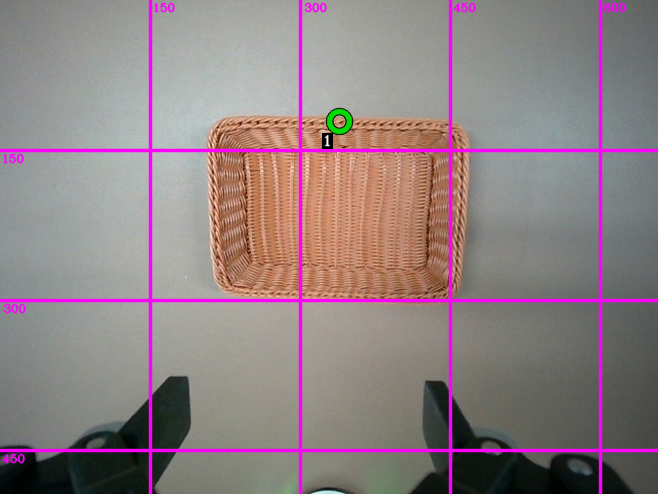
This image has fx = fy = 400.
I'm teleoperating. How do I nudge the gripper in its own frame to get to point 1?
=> In gripper coordinates, the offset from the fingertips to point 1 is 1.9 centimetres right, 19.8 centimetres up and 36.9 centimetres forward.
